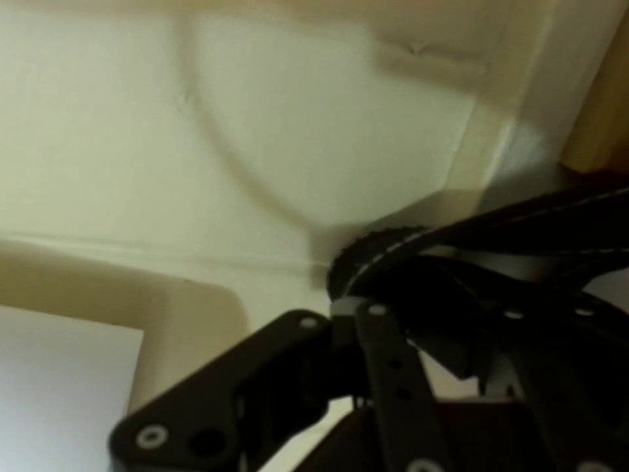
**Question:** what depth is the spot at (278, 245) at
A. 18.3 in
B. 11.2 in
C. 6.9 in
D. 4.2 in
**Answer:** C

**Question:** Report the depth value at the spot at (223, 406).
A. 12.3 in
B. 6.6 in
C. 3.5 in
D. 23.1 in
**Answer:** C

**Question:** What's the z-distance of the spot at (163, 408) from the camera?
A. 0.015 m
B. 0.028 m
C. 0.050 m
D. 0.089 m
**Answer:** D

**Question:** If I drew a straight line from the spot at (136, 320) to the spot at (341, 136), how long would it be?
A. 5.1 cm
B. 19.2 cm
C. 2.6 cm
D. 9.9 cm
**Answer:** D

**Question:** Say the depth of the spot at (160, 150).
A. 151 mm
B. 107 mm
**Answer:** A

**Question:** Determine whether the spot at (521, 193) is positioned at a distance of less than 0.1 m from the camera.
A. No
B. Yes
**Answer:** A

